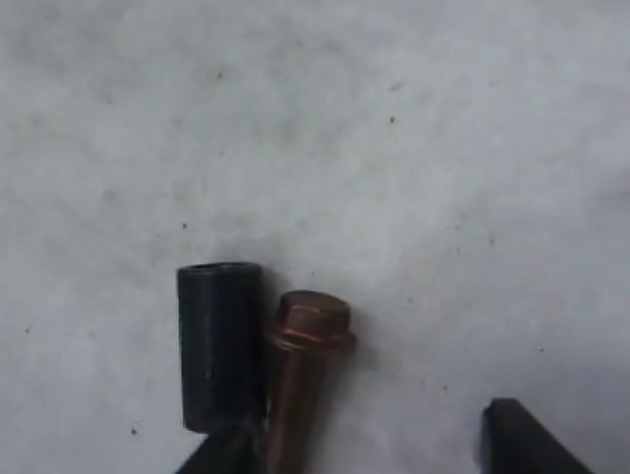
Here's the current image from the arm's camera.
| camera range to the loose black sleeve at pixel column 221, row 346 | 13.8 centimetres. |
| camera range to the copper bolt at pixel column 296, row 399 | 14.2 centimetres. |
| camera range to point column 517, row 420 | 11.0 centimetres. |
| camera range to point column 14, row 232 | 16.0 centimetres. |
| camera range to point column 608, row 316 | 14.0 centimetres. |
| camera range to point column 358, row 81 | 14.5 centimetres. |
